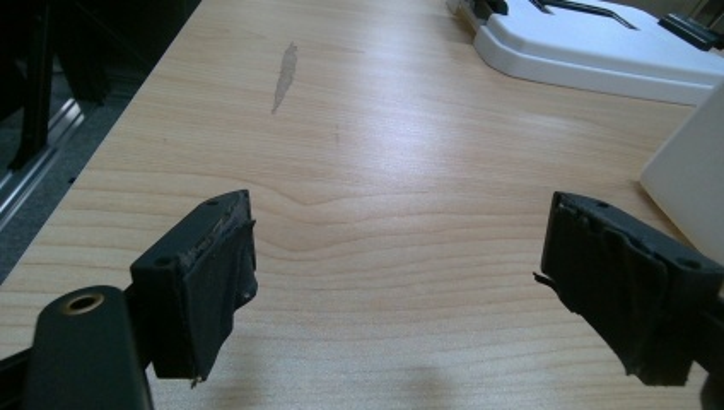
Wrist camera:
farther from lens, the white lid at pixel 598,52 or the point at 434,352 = white lid at pixel 598,52
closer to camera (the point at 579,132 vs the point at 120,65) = point at 579,132
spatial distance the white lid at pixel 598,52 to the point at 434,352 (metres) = 0.293
